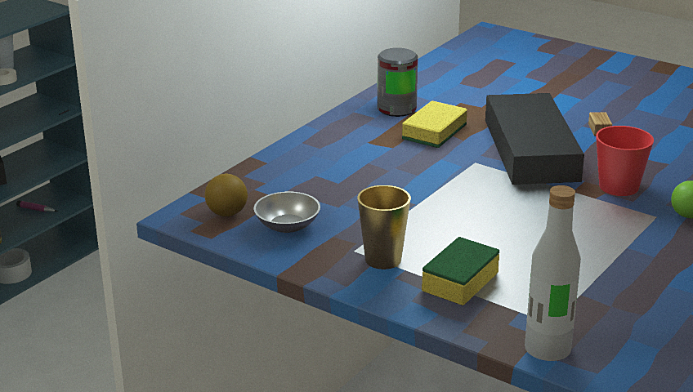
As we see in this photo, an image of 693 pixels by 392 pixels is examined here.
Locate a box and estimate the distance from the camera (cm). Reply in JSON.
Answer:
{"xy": [534, 139], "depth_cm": 195.3}

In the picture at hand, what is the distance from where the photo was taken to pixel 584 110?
218.0 cm

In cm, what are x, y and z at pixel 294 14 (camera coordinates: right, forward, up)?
(-9.4, 212.2, 33.0)

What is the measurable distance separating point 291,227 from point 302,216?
0.224ft

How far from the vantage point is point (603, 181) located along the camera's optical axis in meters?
1.890

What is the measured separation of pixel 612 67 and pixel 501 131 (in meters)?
0.487

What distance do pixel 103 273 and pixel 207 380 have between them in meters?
0.401

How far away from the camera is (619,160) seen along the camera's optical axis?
1.846m

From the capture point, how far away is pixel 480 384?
267.3 cm

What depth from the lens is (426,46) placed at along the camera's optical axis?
256.2 cm

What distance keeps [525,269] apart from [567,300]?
234mm

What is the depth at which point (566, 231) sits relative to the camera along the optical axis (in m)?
1.425

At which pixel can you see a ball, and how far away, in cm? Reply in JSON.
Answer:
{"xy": [225, 194], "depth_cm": 179.2}

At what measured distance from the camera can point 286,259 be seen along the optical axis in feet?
5.643

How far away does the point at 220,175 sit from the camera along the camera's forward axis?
1.812m

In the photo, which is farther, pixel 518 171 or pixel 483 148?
pixel 483 148

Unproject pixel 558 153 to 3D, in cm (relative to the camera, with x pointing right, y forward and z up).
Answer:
(34.5, 190.4, 6.9)

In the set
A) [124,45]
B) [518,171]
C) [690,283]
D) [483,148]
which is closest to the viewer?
[690,283]
